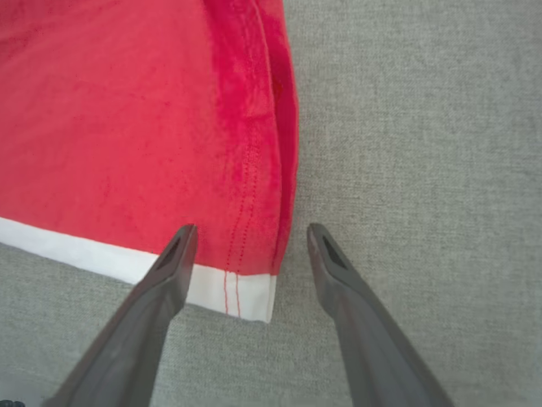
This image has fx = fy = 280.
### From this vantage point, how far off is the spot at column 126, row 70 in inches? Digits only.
5.1

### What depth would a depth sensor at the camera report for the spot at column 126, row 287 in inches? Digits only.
4.7

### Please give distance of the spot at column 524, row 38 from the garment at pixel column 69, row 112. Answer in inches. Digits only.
8.1

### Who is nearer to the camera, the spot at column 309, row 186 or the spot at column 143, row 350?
spot at column 143, row 350

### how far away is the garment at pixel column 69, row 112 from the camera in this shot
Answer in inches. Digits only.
5.1

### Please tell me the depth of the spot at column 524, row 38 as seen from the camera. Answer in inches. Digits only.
4.5

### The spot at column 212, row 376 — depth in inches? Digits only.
4.4

